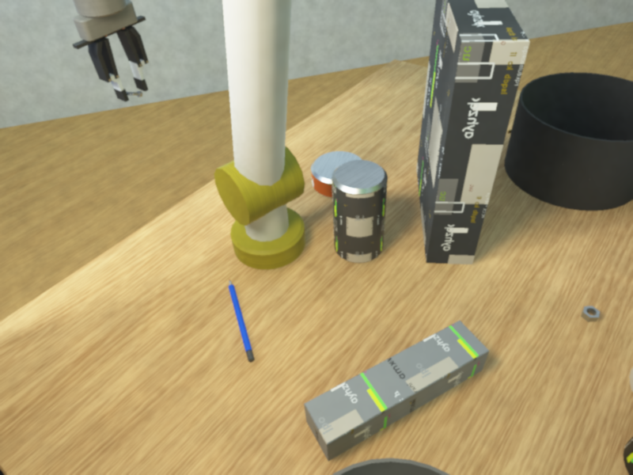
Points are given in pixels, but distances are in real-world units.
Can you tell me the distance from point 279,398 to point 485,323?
24.7cm

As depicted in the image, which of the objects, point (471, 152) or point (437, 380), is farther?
point (471, 152)

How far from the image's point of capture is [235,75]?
16.83 inches

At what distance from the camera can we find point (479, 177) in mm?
507

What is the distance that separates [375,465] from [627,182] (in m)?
0.519

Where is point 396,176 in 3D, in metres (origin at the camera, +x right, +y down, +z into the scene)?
(0.127, -0.096, 0.744)

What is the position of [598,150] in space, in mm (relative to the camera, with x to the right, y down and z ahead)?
(360, -111, 595)

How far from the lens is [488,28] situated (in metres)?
0.431

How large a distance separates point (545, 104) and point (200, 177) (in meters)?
1.719

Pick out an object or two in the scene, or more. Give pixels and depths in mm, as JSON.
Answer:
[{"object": "pen", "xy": [241, 323], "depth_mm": 543}, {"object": "box", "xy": [393, 389], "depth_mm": 440}, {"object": "can", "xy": [359, 210], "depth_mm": 545}]

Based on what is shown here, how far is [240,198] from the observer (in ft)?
1.750

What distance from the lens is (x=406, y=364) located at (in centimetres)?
45.8

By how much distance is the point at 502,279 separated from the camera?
1.902 feet

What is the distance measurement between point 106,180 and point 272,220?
1.917 meters

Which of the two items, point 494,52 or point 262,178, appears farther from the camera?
point 262,178

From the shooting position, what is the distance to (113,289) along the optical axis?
602 millimetres

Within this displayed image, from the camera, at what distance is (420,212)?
2.228ft

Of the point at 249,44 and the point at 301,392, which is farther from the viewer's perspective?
the point at 301,392
